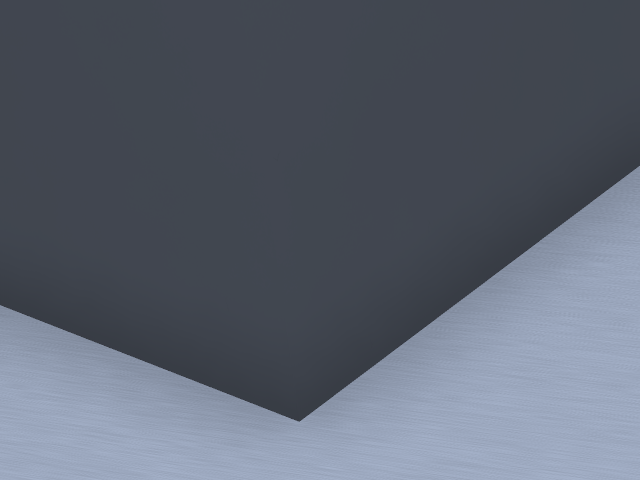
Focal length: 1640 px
From the lens, point 57,425 is about 55.3 cm away.
The camera is separated from point 117,275 by 57.1 cm.
The 3D distance between point 383,270 and point 282,323 comes to 5.0 cm.
The z-distance from the camera to point 383,270 is 55.5 cm.
The estimated depth of point 282,323 from the camera is 52.2 cm.
The distance from the camera to point 97,277 is 58.0 cm.
As the crow flies, point 97,277 to point 117,275 is 1.2 cm.
